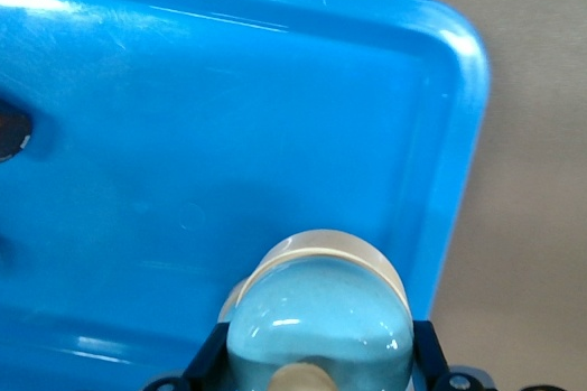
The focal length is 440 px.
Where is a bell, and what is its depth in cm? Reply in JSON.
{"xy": [322, 348], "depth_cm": 11.8}
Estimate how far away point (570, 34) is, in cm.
21.5
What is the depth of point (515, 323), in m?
0.260
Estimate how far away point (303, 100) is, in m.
0.225
